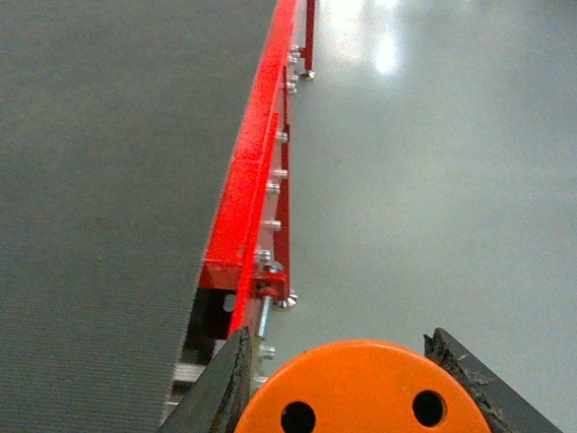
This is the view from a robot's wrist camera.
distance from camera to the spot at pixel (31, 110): 48.1 centimetres.
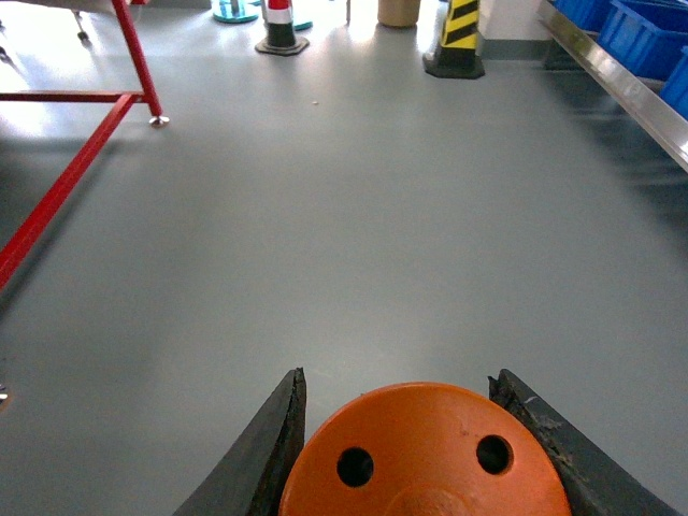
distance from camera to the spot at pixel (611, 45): 189.1 centimetres.
